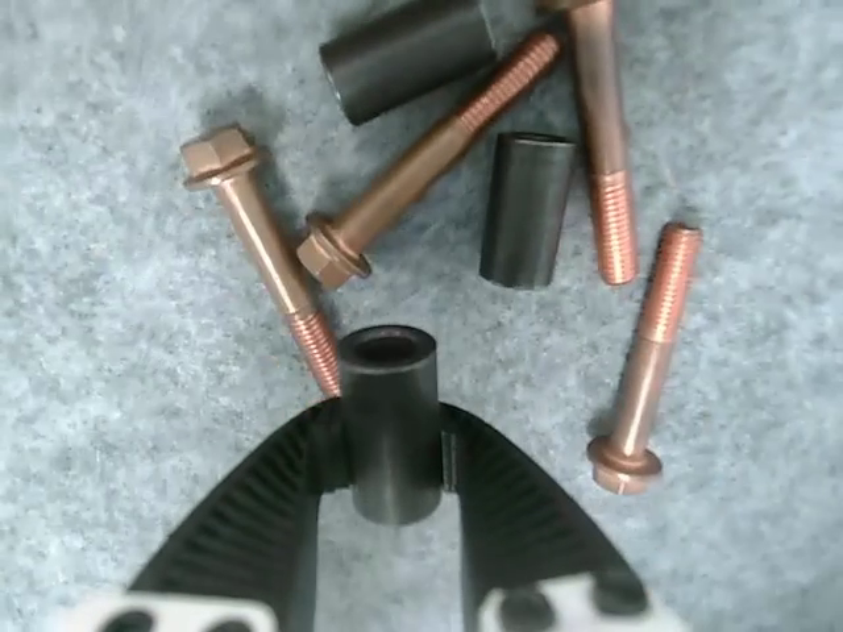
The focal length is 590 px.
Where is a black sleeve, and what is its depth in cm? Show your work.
Position in the image: (389, 396)
Edge pixels: (386, 324), (398, 524)
Span in the image = √((398 - 386)² + (524 - 324)²) = 200 px
True span ≈ 3.9 cm
Depth = focal length · true span / span in the image = 590 · 3.9 / 200 = 11.5 cm
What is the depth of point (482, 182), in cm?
14.8
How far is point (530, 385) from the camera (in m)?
0.17
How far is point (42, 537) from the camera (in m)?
0.19
